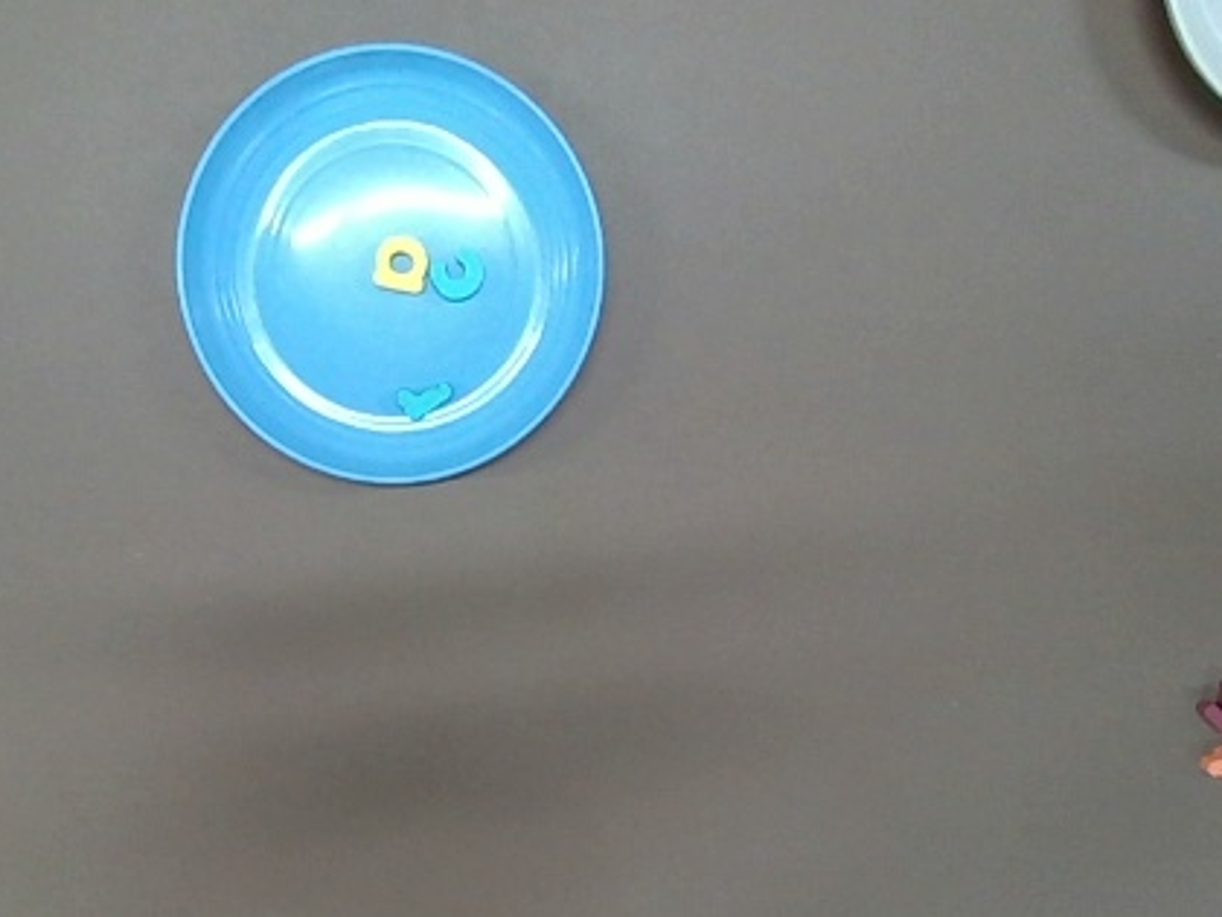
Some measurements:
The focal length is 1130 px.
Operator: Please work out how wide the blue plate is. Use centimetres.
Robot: 19.8
